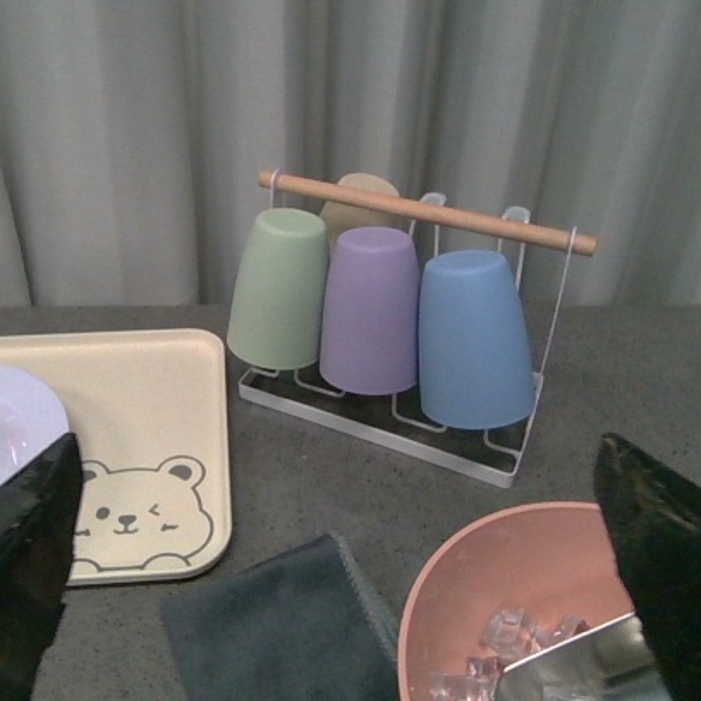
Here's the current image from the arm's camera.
Input: sideways and vertical correction to aim the gripper at the pink bowl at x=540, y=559?
A. 13.7cm right and 23.5cm down B. 13.7cm left and 23.5cm up C. 13.7cm left and 23.5cm down D. 13.7cm right and 23.5cm up
Output: A.
Input: gripper pushed 7cm where it points... still short of the pink bowl?
A. Yes B. No
Output: A.
